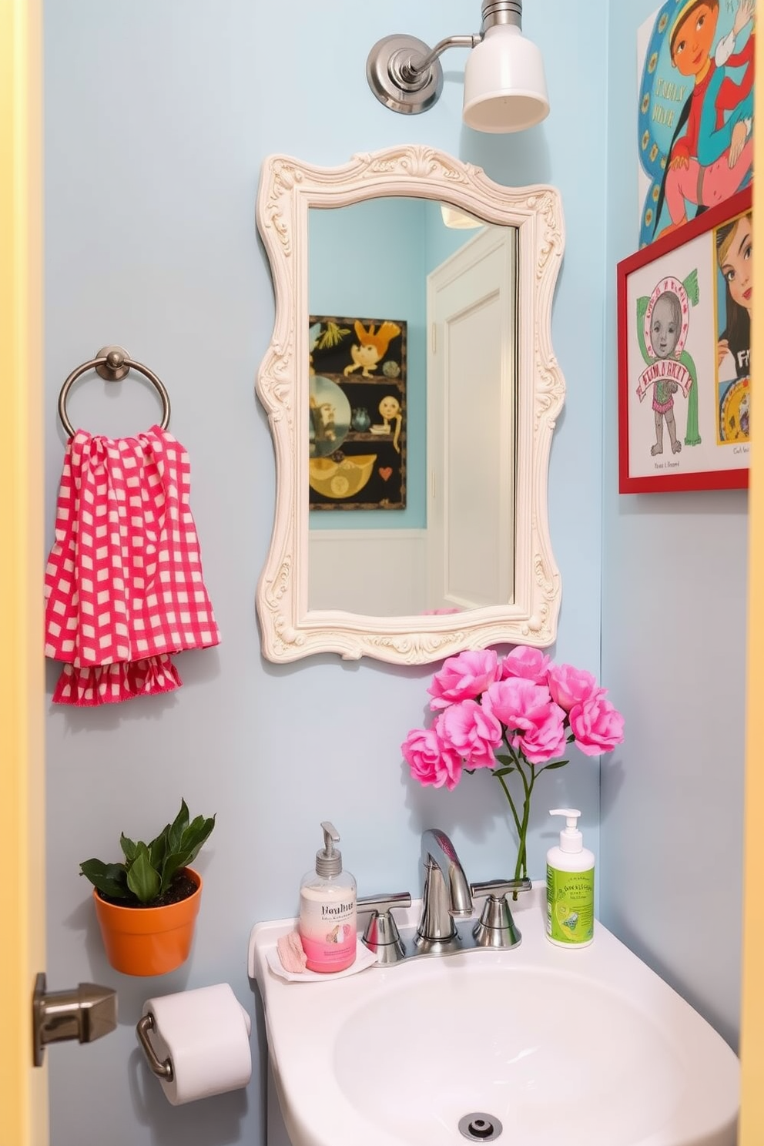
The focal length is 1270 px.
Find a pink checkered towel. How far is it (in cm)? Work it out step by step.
Position in the image: (122, 570)
Edge pixels: (115, 700), (129, 439)
Size in pixels = sqrt((129 - 115)**2 + (700 - 439)**2) = 261 px
Real size ~ 33.2 cm
Distance = focal length * real size / size in pixels = 1270 * 33.2 / 261 = 161.5 cm
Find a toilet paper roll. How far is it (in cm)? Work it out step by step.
Position in the image: (202, 1042)
Edge pixels: (192, 991), (211, 1094)
Size in pixels = sqrt((211 - 192)**2 + (1094 - 991)**2) = 105 px
Real size ~ 13.0 cm
Distance = focal length * real size / size in pixels = 1270 * 13.0 / 105 = 157.2 cm
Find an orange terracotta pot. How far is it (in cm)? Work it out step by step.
Position in the image: (149, 933)
Edge pixels: (105, 946), (199, 913)
Size in pixels = sqrt((199 - 105)**2 + (946 - 913)**2) = 100 px
Real size ~ 12.4 cm
Distance = focal length * real size / size in pixels = 1270 * 12.4 / 100 = 157.5 cm
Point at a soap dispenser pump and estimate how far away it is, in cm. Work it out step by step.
Position in the image: (328, 910)
Edge pixels: (326, 819), (328, 973)
Size in pixels = sqrt((328 - 326)**2 + (973 - 819)**2) = 154 px
Real size ~ 19.9 cm
Distance = focal length * real size / size in pixels = 1270 * 19.9 / 154 = 164.1 cm
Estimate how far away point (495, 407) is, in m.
1.795
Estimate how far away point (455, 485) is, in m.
1.784
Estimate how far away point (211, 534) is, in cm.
169.7
